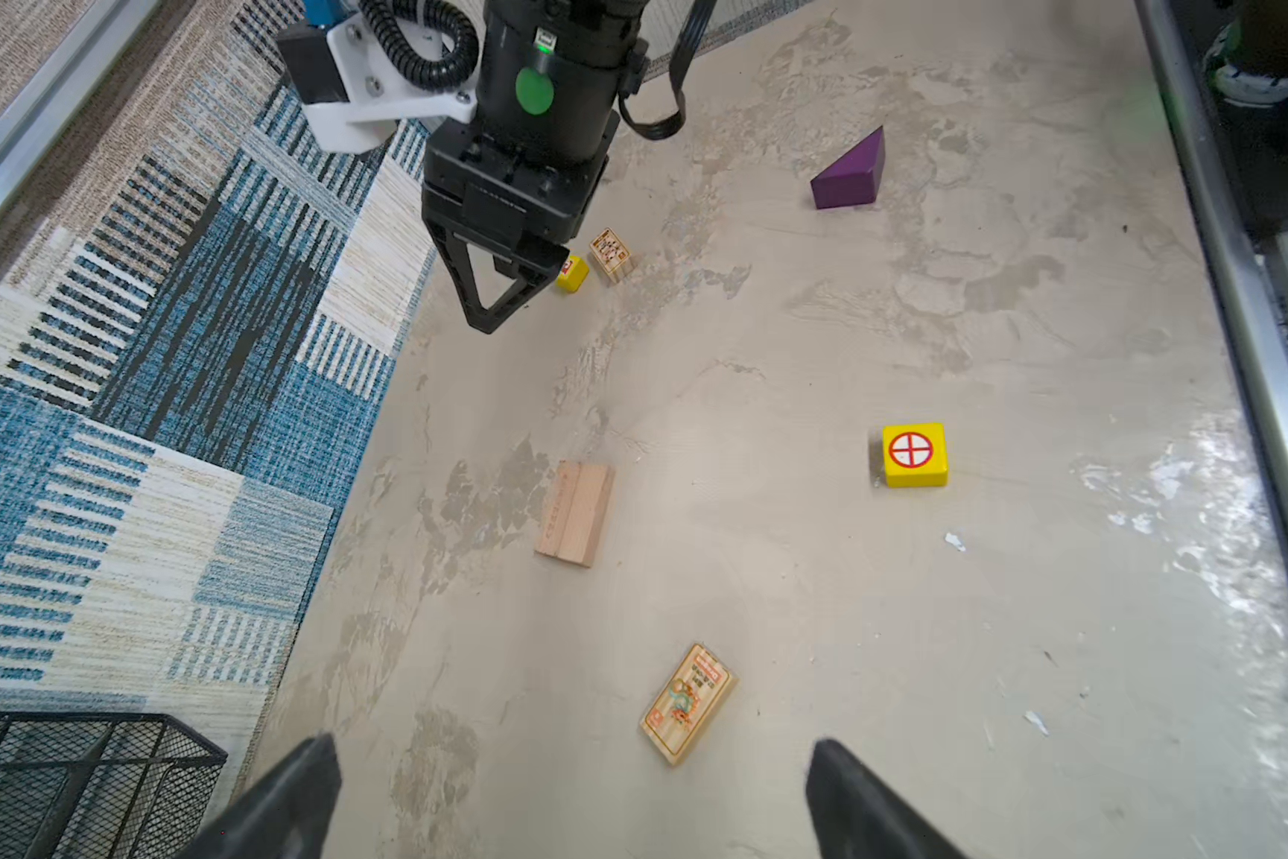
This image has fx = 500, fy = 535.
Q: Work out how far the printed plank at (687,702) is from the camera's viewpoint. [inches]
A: about 11.8 inches
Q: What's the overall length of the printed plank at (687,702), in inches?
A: about 2.4 inches
